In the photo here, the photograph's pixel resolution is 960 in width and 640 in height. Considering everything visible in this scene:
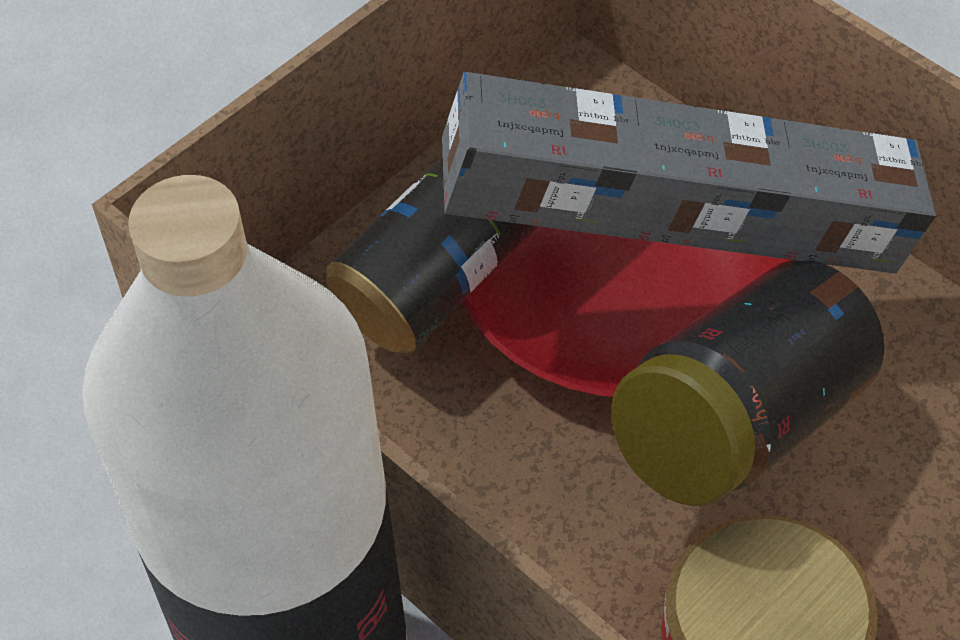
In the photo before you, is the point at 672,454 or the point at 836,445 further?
the point at 836,445

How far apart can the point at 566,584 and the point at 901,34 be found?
372 mm

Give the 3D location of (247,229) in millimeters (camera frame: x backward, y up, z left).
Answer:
(-810, 42, 108)

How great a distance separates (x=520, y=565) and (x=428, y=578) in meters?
0.094

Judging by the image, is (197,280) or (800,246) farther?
(800,246)

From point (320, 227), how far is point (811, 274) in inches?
9.97

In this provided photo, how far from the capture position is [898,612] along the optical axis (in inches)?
28.99

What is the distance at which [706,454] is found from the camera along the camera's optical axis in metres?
0.671

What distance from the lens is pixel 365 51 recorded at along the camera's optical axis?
79.7 cm

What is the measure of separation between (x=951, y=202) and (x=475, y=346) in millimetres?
228

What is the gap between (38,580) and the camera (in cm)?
75.8

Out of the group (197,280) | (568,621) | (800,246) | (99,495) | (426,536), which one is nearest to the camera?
(197,280)

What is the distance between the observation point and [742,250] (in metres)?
0.732

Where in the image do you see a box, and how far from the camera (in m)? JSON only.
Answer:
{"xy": [682, 175], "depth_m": 0.696}

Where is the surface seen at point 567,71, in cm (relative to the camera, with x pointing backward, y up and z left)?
(-91.7, 13.0, -4.6)

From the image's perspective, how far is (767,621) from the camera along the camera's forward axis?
0.697 m

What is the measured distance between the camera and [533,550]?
29.81 inches

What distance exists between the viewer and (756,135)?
720 millimetres
